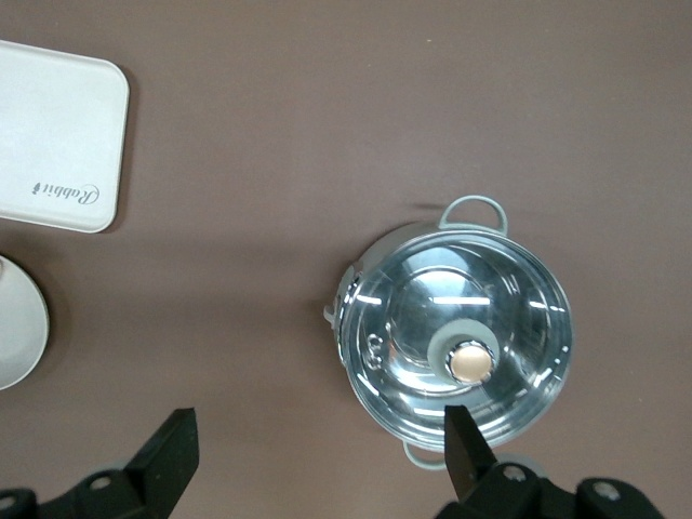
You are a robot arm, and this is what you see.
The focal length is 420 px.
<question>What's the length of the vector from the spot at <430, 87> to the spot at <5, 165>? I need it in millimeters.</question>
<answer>Approx. 563 mm.</answer>
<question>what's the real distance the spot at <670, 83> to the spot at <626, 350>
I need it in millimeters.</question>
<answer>Approx. 357 mm.</answer>
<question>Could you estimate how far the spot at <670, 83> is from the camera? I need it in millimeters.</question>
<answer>Approx. 532 mm.</answer>
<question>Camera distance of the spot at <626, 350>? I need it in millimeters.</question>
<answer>Approx. 578 mm.</answer>
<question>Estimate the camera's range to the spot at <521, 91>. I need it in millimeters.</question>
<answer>Approx. 534 mm.</answer>
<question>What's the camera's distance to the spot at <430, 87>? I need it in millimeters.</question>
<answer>Approx. 533 mm.</answer>
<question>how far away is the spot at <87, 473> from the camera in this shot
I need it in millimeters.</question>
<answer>Approx. 602 mm.</answer>
